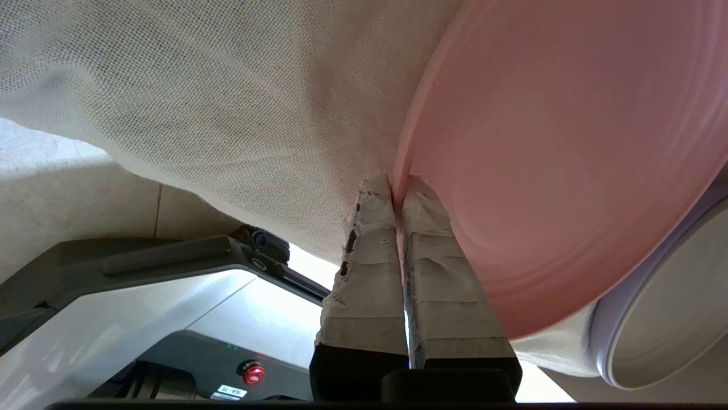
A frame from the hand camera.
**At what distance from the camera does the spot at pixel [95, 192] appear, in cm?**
52.4 cm

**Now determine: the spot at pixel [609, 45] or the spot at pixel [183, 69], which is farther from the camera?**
the spot at pixel [609, 45]

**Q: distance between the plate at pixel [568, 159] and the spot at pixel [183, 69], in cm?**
18.0 cm

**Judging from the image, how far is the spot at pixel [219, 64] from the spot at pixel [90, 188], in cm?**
53.8 cm

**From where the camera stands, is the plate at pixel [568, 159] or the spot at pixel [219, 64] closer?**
the spot at pixel [219, 64]

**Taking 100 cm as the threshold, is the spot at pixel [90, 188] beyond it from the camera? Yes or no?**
no

